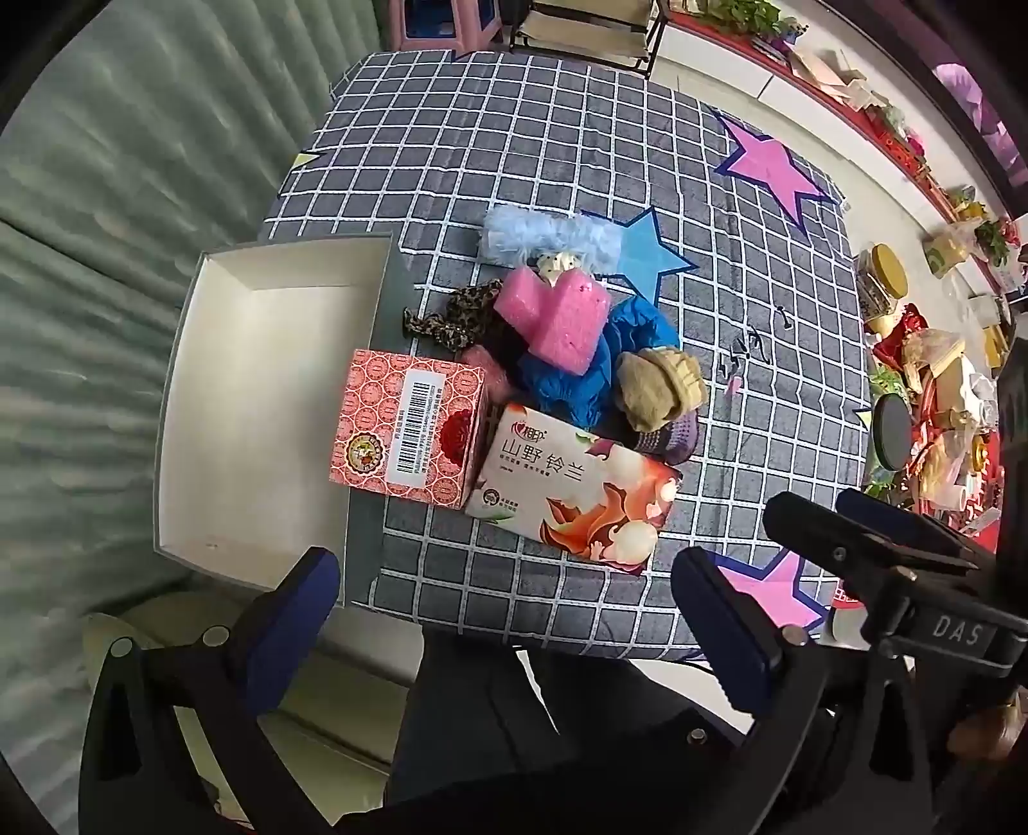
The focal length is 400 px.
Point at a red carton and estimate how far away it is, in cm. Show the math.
Location: (411, 437)
Opposite edges: (396, 495), (423, 358)
Size in pixels = √((423 - 396)² + (495 - 358)²) = 140 px
Real size ≈ 7.4 cm
Distance from the camera = focal length × real size / size in pixels = 400 × 7.4 / 140 = 21.1 cm
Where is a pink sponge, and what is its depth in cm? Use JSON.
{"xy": [559, 316], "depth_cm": 25.5}
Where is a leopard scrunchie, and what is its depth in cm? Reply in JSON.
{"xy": [455, 314], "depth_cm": 31.8}
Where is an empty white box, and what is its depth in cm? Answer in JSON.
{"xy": [258, 412], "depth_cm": 33.9}
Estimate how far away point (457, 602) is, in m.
0.329
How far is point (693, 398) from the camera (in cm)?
27.3
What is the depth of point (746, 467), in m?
0.353
